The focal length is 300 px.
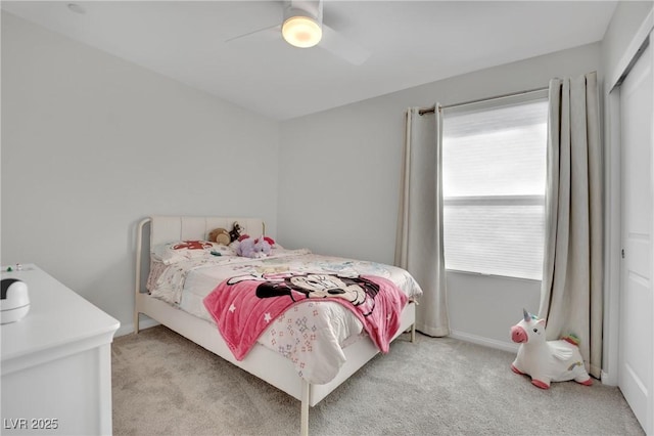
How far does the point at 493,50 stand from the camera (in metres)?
2.51

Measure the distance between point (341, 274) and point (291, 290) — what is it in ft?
2.07

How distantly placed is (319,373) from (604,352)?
2.16 meters

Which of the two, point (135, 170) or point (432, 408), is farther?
point (135, 170)

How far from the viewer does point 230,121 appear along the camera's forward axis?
370cm

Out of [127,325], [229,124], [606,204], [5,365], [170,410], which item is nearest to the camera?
[5,365]

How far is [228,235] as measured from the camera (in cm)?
337

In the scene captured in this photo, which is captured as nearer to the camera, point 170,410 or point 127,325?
point 170,410

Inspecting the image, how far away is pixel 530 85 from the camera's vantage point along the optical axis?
259cm

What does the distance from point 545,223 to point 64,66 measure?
4091 millimetres

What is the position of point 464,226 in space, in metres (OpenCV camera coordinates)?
(1.34, 0.08, 2.92)

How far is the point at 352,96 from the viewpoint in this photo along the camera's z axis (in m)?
3.49

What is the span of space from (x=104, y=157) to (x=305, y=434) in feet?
8.92

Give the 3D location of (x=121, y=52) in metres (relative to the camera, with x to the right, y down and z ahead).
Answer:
(-1.82, -1.45, 2.64)

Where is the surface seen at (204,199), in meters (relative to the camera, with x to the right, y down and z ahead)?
(-1.39, -0.22, 3.43)

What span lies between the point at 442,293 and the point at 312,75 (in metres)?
2.50

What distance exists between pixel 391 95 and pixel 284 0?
1.78 m

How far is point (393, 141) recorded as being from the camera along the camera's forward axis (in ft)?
11.0

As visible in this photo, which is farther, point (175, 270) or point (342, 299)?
point (175, 270)

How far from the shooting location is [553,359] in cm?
210

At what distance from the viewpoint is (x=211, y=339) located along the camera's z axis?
211 cm

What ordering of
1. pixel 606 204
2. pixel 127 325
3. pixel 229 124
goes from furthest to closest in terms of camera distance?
pixel 229 124
pixel 127 325
pixel 606 204

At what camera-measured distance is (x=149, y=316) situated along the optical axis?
2.77 meters
